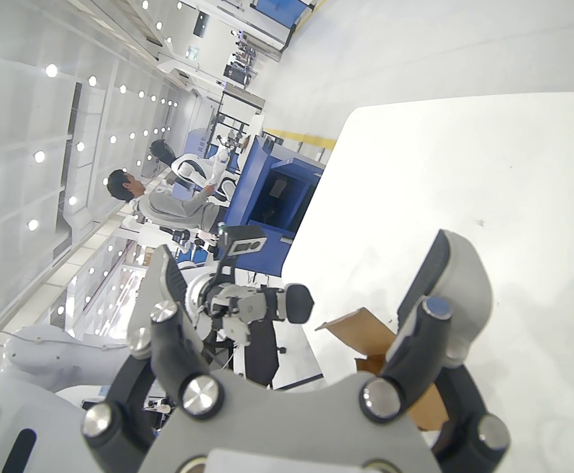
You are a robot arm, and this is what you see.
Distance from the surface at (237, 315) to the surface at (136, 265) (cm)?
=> 643.2
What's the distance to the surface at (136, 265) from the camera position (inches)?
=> 225.6
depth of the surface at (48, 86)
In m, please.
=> 3.723
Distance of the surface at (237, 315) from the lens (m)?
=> 0.328
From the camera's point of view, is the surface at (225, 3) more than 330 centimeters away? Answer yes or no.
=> yes
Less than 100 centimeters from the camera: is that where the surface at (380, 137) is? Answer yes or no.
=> yes
